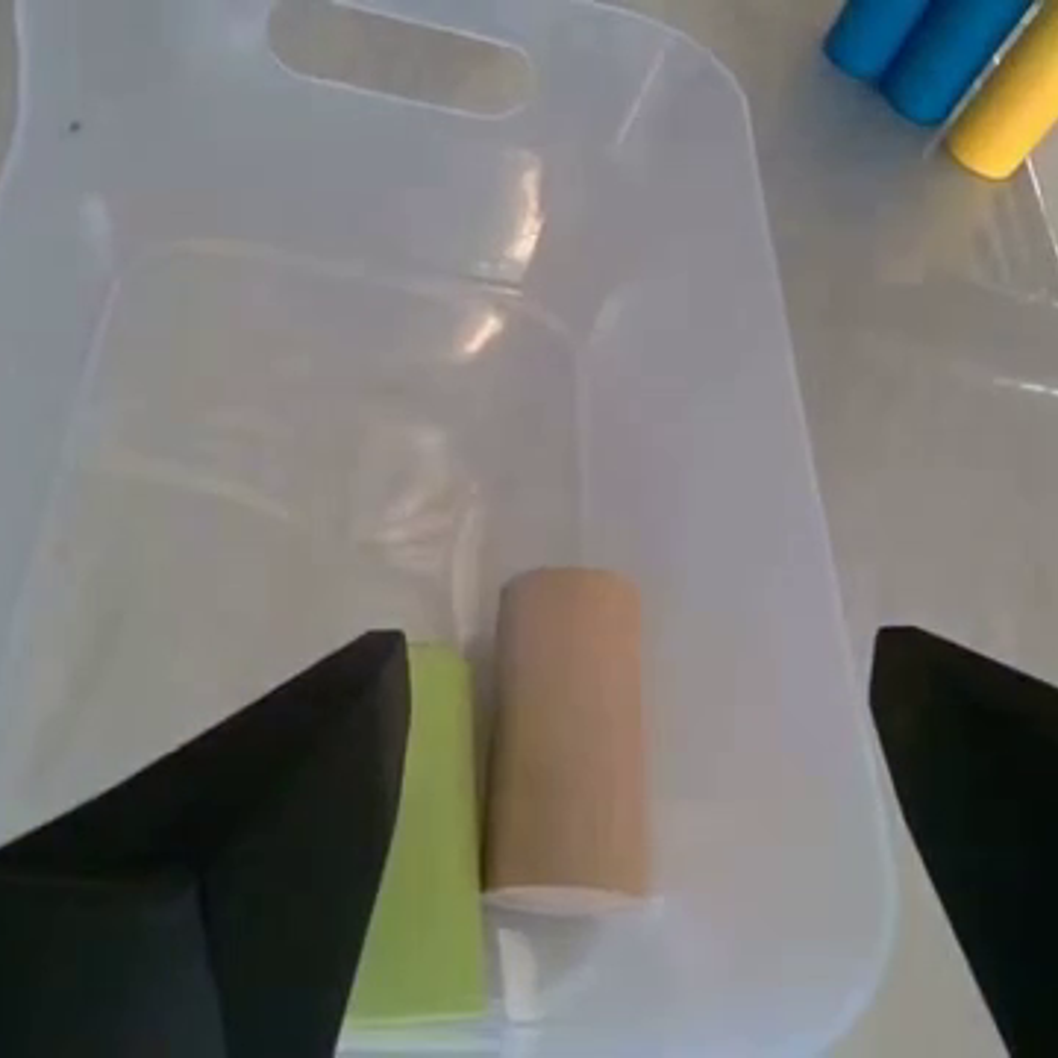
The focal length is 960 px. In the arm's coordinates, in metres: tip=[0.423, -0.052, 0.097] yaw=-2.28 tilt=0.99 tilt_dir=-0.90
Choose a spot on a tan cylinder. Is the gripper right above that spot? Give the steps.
Tan cylinder: at (571, 736)
Where the gripper would land: (493, 855)
Offset right in the image ≈ 0.012 m
Offset up in the image ≈ 0.021 m
Image right, in the arm's axes = (cos(yaw), sin(yaw)) = (cos(-2.28), sin(-2.28)) = (-0.651, -0.759)
Image up, in the arm's axes = (-sin(yaw), cos(yaw)) = (0.759, -0.651)
Move = offset right * image right + offset up * image up = 0.012 * (-0.651, -0.759) + 0.021 * (0.759, -0.651) = (0.008, -0.023) m
Goal = tip + move = (0.423, -0.052) + (0.008, -0.023) = (0.431, -0.075) m
Length of the move = sqrt(0.008^2 + (-0.023)^2) = 0.024 m
Lined up (within 0.02 m)? 0.024 >= 0.02, so no
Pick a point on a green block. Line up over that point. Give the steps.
Green block: at (424, 853)
Where the gripper would land: (493, 855)
Offset right in the image ≈ -0.013 m
Offset up in the image ≈ -0.002 m
Image right, in the arm's axes = (cos(yaw), sin(yaw)) = (cos(-2.28), sin(-2.28)) = (-0.651, -0.759)
Image up, in the arm's axes = (-sin(yaw), cos(yaw)) = (0.759, -0.651)
Move = offset right * image right + offset up * image up = -0.013 * (-0.651, -0.759) + (-0.002) * (0.759, -0.651) = (0.007, 0.011) m
Goal = tip + move = (0.423, -0.052) + (0.007, 0.011) = (0.430, -0.041) m
Length of the move = sqrt(0.007^2 + 0.011^2) = 0.013 m
Lined up already (within 0.02 m)? 0.013 < 0.02, so yes
